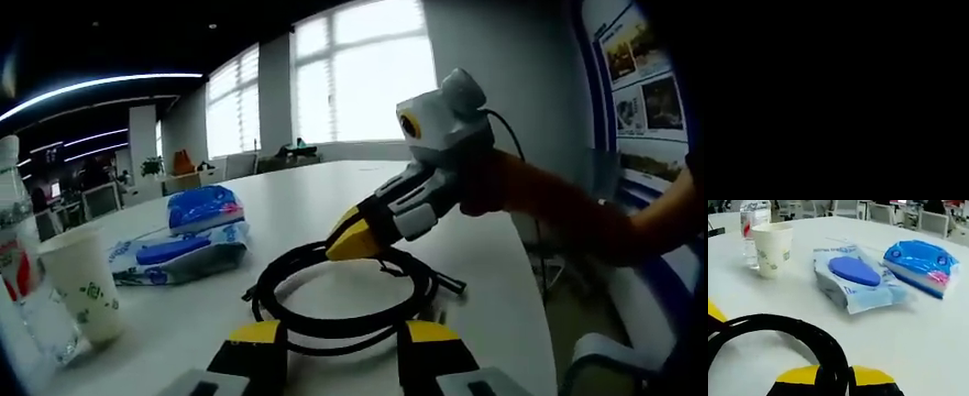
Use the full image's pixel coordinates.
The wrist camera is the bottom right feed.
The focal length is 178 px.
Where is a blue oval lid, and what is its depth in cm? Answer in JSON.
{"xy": [856, 278], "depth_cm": 25.4}
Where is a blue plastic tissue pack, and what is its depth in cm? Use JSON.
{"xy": [921, 265], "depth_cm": 27.7}
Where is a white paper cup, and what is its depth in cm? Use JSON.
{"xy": [772, 250], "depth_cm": 25.8}
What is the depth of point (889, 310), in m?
0.231
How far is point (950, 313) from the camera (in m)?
0.225
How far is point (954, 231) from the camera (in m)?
2.213
